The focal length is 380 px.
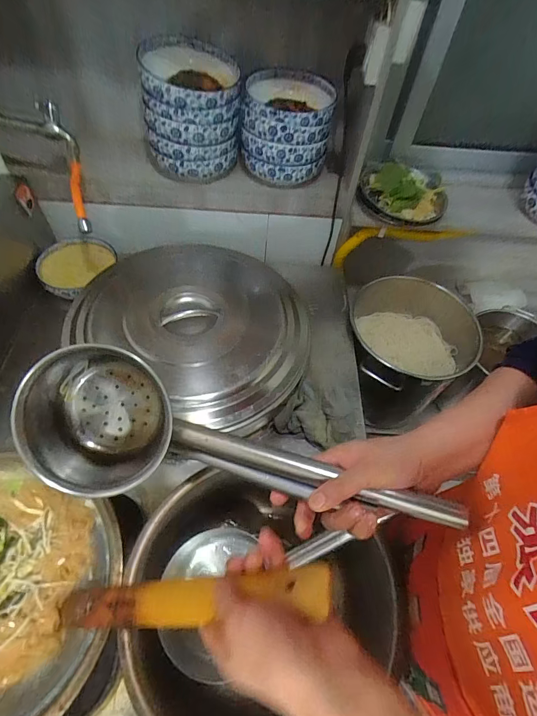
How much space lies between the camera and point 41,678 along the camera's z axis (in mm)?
406

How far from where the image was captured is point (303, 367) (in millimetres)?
730

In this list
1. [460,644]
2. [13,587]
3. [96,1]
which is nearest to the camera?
[460,644]

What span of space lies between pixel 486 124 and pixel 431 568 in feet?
3.129

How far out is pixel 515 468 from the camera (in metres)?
0.333

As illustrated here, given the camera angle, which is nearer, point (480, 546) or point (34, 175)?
point (480, 546)

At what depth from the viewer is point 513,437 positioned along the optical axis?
34.2 centimetres

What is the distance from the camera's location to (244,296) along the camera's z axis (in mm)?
880

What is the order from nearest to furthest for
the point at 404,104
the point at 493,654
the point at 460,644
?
the point at 493,654
the point at 460,644
the point at 404,104

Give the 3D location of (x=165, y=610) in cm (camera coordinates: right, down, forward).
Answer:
(-10.0, 24.5, 36.6)

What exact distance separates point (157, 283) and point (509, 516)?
2.376 feet

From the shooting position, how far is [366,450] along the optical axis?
14.53 inches

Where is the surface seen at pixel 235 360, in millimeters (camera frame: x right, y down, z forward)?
(-59, 5, 683)

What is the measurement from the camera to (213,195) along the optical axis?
2.843 ft

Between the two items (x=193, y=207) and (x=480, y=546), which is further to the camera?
(x=193, y=207)

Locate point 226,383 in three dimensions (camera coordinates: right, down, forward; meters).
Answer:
(-0.075, 0.045, 0.665)

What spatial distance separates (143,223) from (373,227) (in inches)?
22.20

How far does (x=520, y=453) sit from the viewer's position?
328mm

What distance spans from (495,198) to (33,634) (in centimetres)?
122.0

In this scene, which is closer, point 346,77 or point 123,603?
point 123,603

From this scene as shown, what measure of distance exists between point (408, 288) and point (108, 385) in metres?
0.865

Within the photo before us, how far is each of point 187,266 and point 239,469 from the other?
0.549 meters

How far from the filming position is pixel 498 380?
40.2cm
